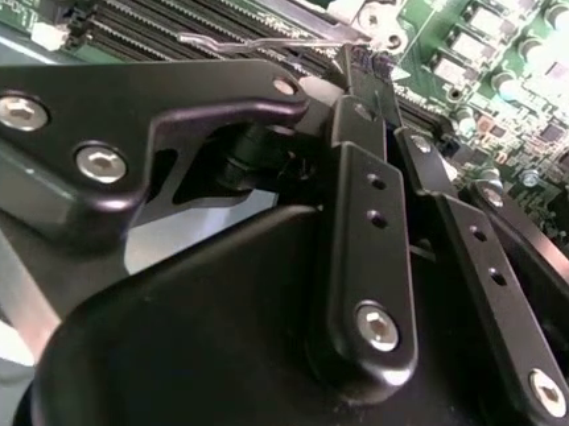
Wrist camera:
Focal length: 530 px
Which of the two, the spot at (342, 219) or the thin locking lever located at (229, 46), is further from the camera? thin locking lever located at (229, 46)
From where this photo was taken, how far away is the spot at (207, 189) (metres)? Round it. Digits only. 0.11
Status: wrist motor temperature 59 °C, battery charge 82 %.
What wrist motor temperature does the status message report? 59 °C
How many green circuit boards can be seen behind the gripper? There is one green circuit board.
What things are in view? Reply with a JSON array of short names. ["black gripper", "silver screws", "green circuit board", "black memory slots", "thin metal wire", "small electronic components"]
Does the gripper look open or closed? The gripper looks closed, or nearly so, with its fingertips close together.
